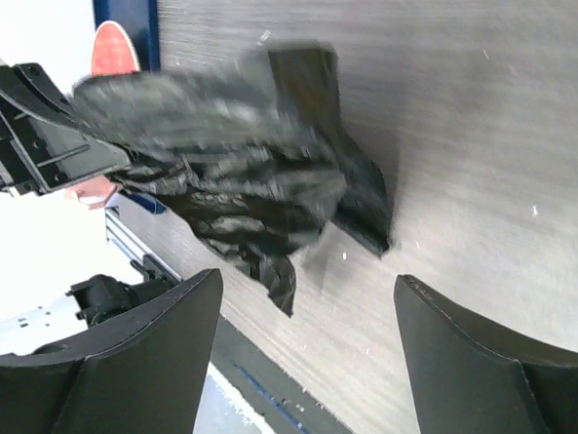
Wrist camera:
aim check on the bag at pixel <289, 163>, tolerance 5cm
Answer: Yes
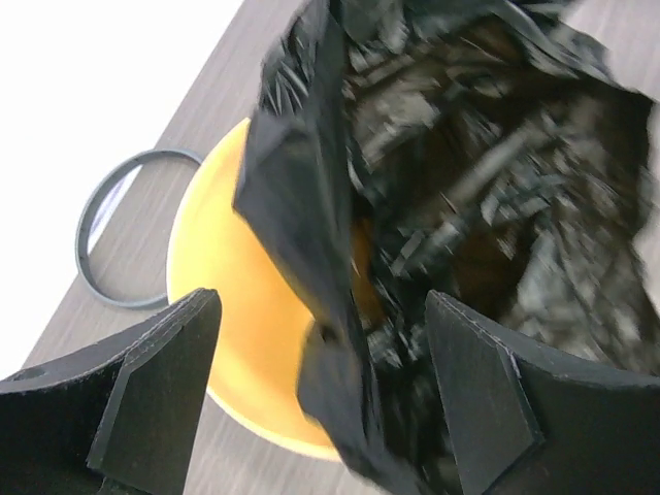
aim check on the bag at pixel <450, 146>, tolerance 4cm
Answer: No
